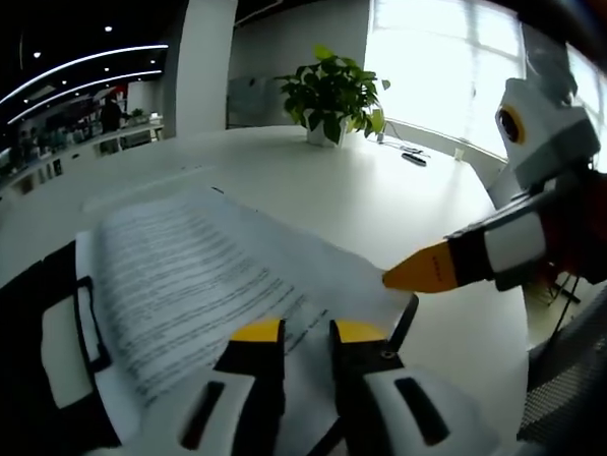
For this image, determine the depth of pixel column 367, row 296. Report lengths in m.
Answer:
The depth is 0.142 m.
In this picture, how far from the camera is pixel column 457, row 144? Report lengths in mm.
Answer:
Pixel column 457, row 144 sits about 1566 mm away.
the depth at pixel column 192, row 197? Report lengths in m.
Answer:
Somewhere near 0.264 m.
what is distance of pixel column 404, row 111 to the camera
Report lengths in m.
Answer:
Depth: 1.829 m.
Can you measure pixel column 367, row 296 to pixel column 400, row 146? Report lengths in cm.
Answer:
Just about 115.6 cm.
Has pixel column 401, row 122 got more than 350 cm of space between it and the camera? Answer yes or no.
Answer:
No
